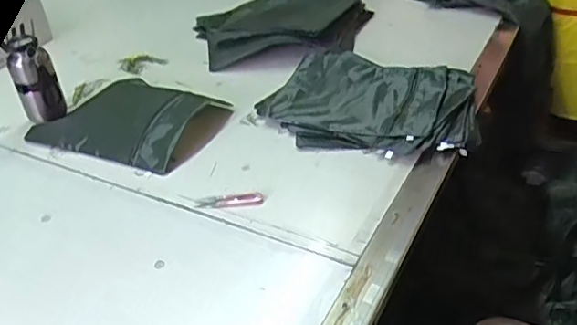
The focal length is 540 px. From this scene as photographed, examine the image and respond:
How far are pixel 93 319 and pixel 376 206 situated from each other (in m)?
0.424

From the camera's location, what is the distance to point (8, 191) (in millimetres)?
875

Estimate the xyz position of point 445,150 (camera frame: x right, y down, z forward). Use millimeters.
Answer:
(262, -21, 894)

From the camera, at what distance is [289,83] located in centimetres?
109.9

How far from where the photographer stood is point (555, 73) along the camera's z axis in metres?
1.701

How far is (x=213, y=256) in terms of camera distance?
0.713 meters

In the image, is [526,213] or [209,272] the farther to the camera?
[526,213]

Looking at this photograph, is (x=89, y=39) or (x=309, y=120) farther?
(x=89, y=39)

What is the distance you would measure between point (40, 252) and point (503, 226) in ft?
3.087

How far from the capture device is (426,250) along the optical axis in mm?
1243

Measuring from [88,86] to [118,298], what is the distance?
0.605m

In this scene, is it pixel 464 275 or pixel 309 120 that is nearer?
pixel 309 120

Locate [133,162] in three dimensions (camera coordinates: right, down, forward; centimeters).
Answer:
(-26.1, 0.1, 90.5)

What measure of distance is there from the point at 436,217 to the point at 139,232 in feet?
2.388

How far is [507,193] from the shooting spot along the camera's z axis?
1225mm

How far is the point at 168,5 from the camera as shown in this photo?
176.1 cm

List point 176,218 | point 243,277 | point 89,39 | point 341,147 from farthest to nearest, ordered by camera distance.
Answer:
point 89,39, point 341,147, point 176,218, point 243,277

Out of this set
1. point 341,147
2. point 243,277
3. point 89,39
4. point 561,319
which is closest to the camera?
point 243,277

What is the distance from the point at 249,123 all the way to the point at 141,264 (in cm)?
36.9

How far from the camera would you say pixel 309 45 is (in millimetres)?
1204

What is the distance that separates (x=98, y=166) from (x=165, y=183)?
0.138m

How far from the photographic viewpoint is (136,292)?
2.262ft

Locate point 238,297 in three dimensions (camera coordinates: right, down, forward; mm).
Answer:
(-62, 168, 669)
